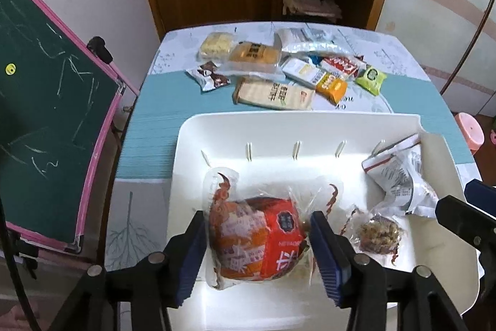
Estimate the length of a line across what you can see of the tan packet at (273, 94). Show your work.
Actual span: about 12.4 cm
Endpoints: (235, 89), (312, 100)
Apparent span = sqrt((312 - 235)^2 + (100 - 89)^2) = 78 px
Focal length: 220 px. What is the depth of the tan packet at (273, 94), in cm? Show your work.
Depth = focal length * actual span / apparent span = 220 * 12.4 / 78 = 35.0 cm
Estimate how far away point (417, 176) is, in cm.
20.5
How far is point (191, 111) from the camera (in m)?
0.34
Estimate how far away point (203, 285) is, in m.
0.21
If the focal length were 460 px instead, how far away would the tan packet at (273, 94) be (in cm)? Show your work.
Depth = focal length * actual span / apparent span = 460 * 12.4 / 78 = 73.1 cm
